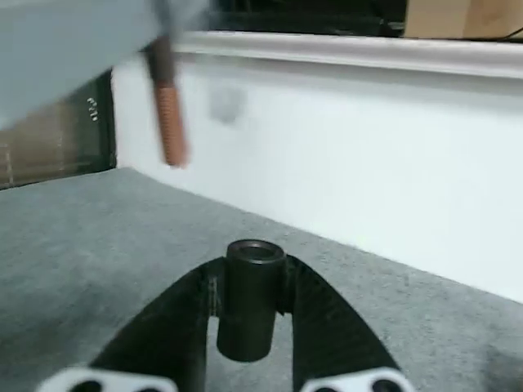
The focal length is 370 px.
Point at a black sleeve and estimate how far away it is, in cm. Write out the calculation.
Pixel: (248, 297)
Opposite edges: (218, 299), (281, 302)
Size in pixels = sqrt((281 - 218)**2 + (302 - 299)**2) = 63 px
Actual size ~ 2.0 cm
Depth = focal length * actual size / size in pixels = 370 * 2.0 / 63 = 11.7 cm
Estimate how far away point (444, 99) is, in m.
0.404
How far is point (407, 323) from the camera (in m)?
0.354
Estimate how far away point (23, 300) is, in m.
0.341
